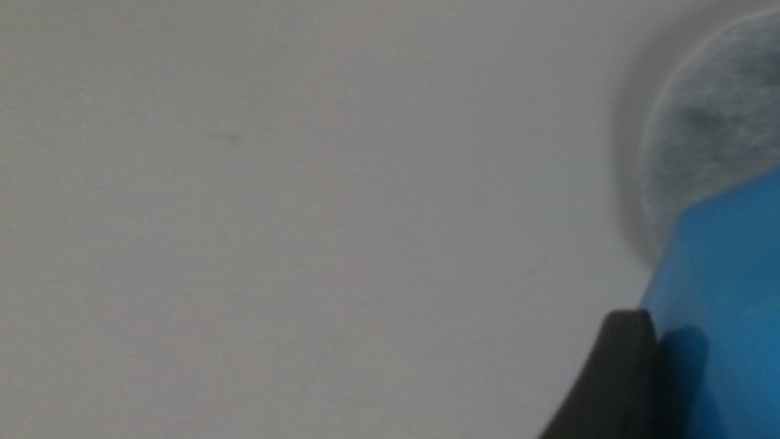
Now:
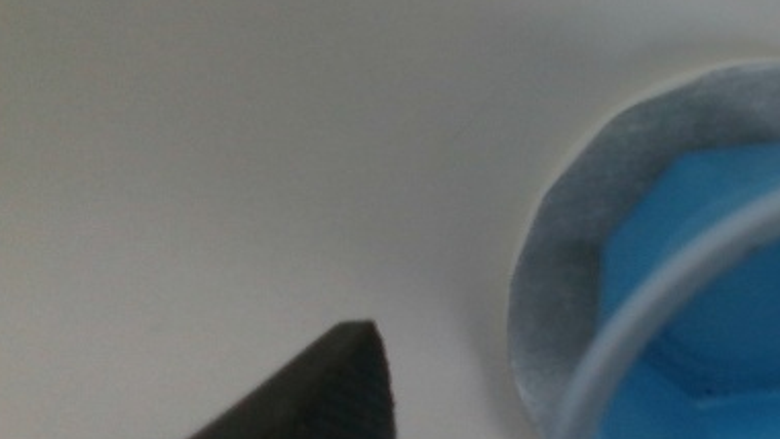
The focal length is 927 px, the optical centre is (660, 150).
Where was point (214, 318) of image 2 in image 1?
[475, 141]
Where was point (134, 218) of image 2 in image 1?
[437, 73]
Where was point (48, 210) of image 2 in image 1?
[387, 62]
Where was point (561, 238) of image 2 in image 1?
[689, 111]
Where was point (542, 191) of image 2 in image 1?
[681, 80]
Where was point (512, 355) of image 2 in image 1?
[652, 182]
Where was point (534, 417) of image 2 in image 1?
[662, 224]
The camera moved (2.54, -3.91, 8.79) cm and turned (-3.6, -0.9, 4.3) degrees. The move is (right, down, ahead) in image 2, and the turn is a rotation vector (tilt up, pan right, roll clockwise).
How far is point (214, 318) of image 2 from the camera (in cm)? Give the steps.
In image 1: (475, 141)
Lens distortion: small
Corrected for the turn = (475, 141) rotated by (3.6, 0.9, -4.3) degrees = (487, 96)
Shift in x = 487 - 214 = 273 px
Pixels from centre = 487 - 660 = -173 px
Depth = (focal length * move right - pixels from centre * move ahead) / shift = (927 * 2.54 - (-173) * 8.79) / 273 = (2354.58 - (-1520.67)) / 273 = 3875.25 / 273 = 14.2 cm
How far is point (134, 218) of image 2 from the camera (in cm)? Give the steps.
In image 1: (437, 73)
Lens distortion: small
Corrected for the turn = (437, 73) rotated by (3.6, 0.9, -4.3) degrees = (444, 31)
Shift in x = 444 - 134 = 310 px
Pixels from centre = 444 - 660 = -216 px
Depth = (focal length * move right - pixels from centre * move ahead) / shift = (927 * 2.54 - (-216) * 8.79) / 310 = (2354.58 - (-1898.64)) / 310 = 4253.22 / 310 = 13.7 cm
